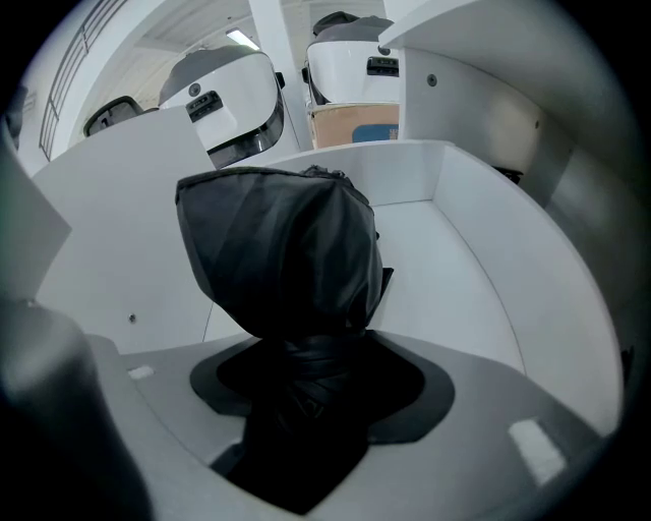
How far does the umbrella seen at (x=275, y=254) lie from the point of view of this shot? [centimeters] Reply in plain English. It's 6.5 centimeters away.
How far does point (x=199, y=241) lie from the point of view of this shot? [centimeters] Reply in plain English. It's 5.6 centimeters away.
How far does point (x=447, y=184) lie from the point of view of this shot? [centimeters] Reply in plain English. It's 14.3 centimeters away.
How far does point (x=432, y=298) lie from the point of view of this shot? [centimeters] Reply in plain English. It's 11.0 centimeters away.
